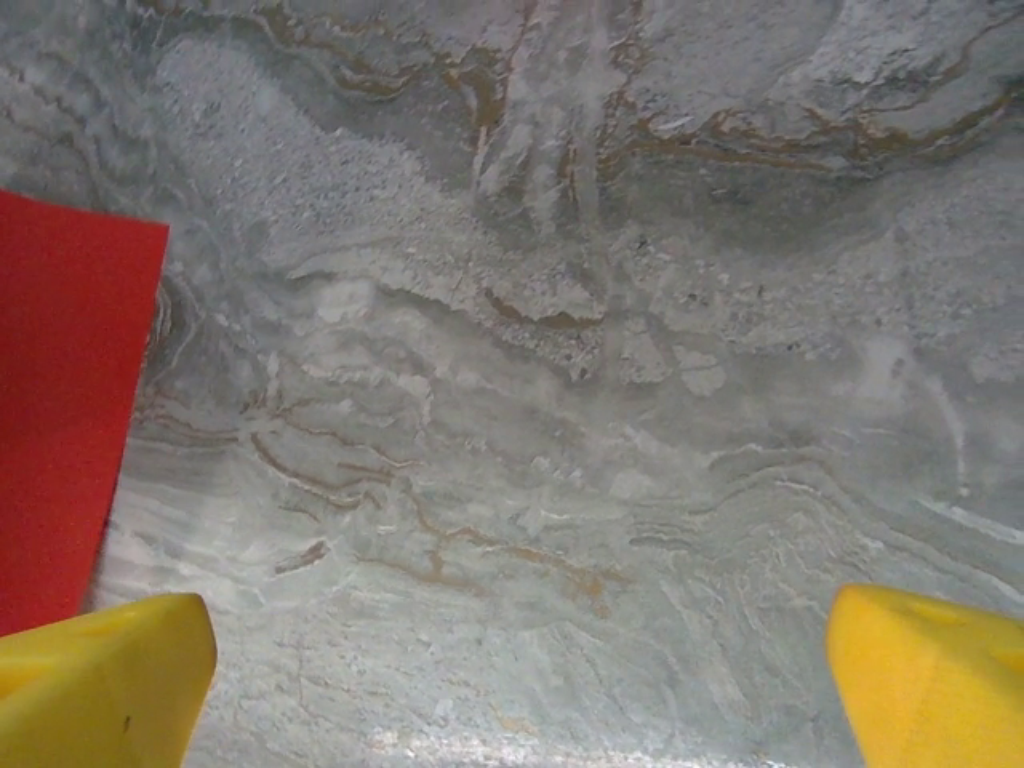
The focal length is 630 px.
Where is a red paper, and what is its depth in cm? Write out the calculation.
Pixel: (80, 272)
Opposite edges: (83, 597), (84, 212)
Size in the image = sqrt((84 - 83)^2 + (597 - 212)^2) = 385 px
Physical size: about 16.5 cm
Distance from the camera = focal length * physical size / size in the image = 630 * 16.5 / 385 = 27.0 cm
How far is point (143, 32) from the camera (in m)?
0.27
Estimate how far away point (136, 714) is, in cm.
7.7
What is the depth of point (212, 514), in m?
0.23
